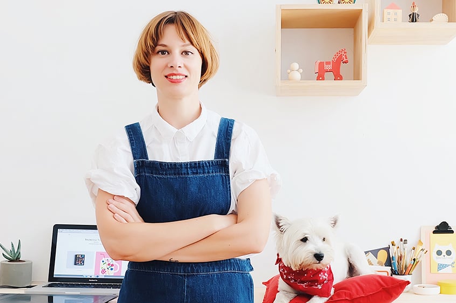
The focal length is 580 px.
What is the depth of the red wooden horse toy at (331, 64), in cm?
247.9
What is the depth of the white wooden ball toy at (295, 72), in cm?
245.5
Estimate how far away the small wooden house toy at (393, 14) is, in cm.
244.3
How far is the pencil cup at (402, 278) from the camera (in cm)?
242.6
